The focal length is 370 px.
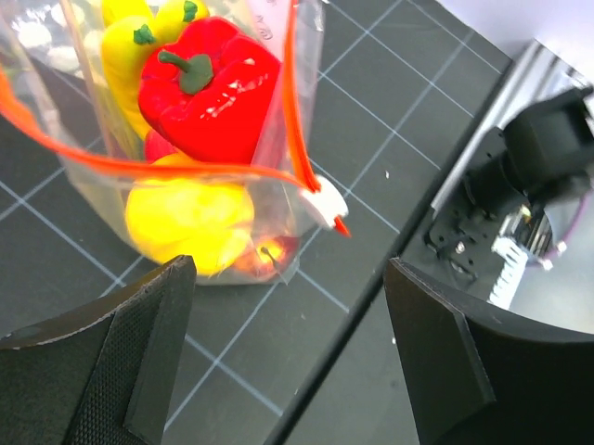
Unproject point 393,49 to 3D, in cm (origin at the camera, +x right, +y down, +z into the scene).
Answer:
(12.5, -23.0, 47.6)

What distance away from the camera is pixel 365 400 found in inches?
12.70

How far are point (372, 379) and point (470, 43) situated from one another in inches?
18.85

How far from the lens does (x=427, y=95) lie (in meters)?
0.465

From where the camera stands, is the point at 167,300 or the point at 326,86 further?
the point at 326,86

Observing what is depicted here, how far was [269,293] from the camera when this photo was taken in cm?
33.4

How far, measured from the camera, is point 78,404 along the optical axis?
2.72 inches

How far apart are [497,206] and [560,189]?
85 mm

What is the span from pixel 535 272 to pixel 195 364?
0.380 metres

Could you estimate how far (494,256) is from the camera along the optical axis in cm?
40.5

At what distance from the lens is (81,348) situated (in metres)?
0.070

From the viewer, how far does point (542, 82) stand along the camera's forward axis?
52.5cm

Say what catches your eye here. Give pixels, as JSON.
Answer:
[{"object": "red pepper", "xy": [210, 88]}, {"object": "white slider", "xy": [325, 201]}]

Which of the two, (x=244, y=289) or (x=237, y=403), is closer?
(x=237, y=403)

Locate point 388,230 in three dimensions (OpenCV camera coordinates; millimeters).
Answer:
(96, 6, 387)

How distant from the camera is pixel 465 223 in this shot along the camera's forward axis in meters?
0.397

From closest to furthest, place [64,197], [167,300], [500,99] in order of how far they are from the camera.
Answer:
[167,300] → [64,197] → [500,99]

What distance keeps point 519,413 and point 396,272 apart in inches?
2.85
